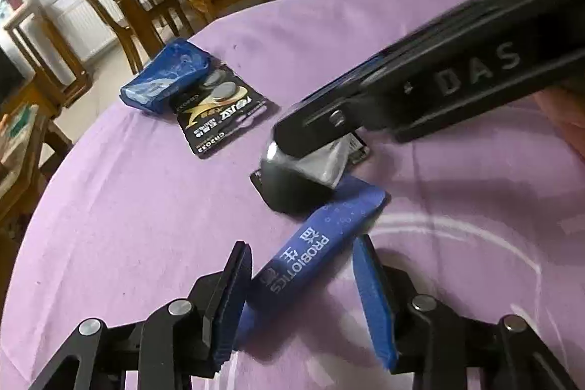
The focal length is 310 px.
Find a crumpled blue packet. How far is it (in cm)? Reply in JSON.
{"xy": [166, 76], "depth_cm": 24.3}
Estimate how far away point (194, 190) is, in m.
0.18
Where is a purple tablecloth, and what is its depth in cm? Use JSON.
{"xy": [134, 219], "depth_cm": 18.0}
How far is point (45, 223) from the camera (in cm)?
20.2
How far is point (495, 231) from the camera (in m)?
0.12
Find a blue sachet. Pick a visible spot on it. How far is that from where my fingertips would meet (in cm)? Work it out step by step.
Where the fingertips would meet: at (303, 253), depth ≈ 13.1 cm
Blue sachet: at (310, 253), depth ≈ 13.1 cm
Ahead = object depth − fingertip depth = 13.1 − 13.1 = 0.0 cm
Right of the fingertips ≈ 0.3 cm
Down from the fingertips ≈ 0.0 cm
Total distance = √(ahead² + right² + down²) = √(0.0² + 0.3² + 0.0²) = 0.3 cm
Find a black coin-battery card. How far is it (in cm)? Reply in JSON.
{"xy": [220, 116], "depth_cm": 21.3}
